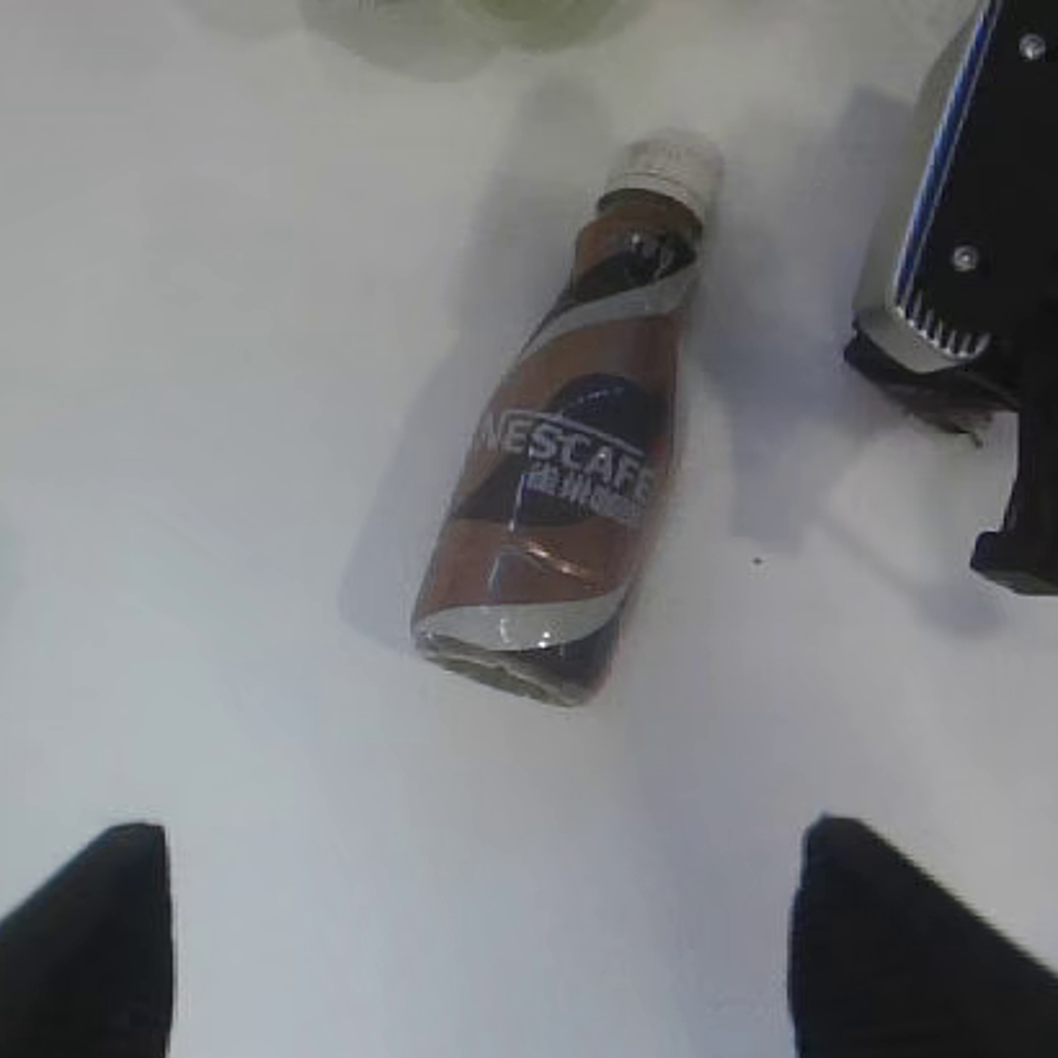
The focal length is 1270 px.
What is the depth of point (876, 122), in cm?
41.9
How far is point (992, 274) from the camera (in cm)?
27.3
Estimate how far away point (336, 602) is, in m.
0.395
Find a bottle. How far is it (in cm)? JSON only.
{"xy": [558, 491], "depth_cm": 34.0}
